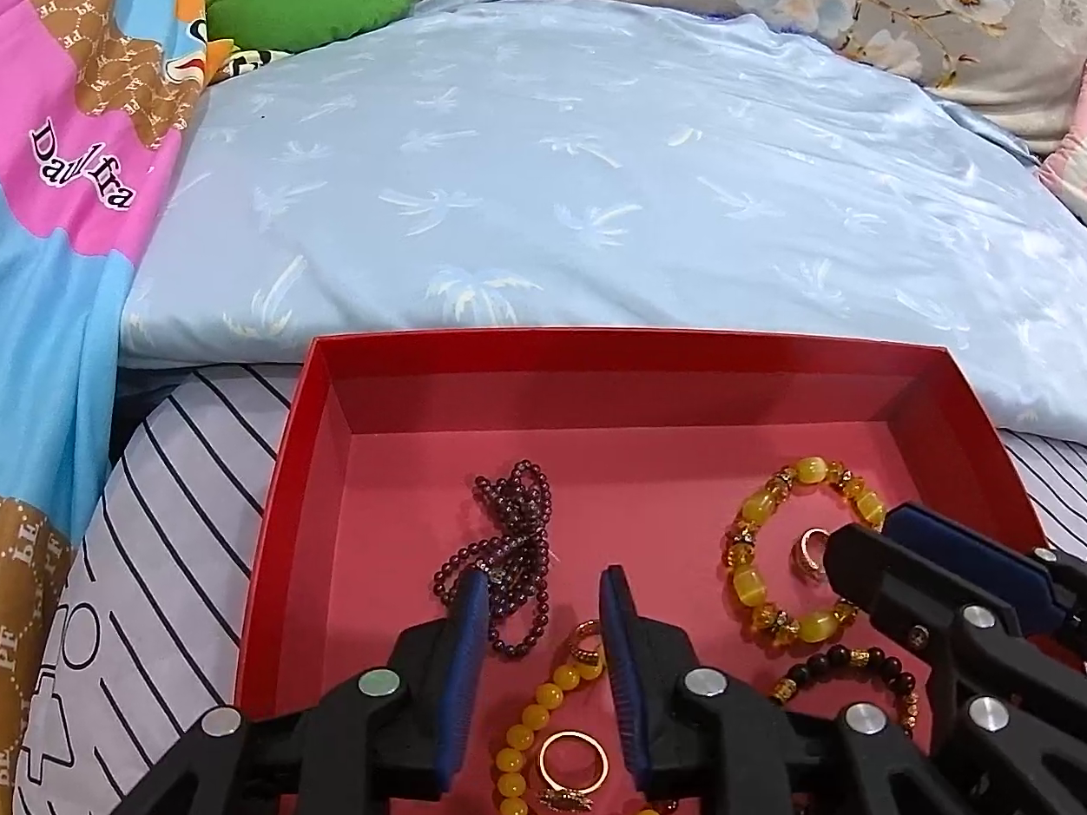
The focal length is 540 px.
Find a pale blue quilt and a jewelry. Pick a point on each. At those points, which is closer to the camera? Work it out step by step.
Pale blue quilt: pixel (471, 162), depth ≈ 26.0 cm
Jewelry: pixel (514, 558), depth ≈ 16.3 cm
Depths: 16.3 < 26.0
Closer: jewelry
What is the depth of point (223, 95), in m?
0.382
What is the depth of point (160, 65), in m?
0.275
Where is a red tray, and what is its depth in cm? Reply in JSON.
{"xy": [649, 432], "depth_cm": 19.6}
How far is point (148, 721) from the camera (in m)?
0.122
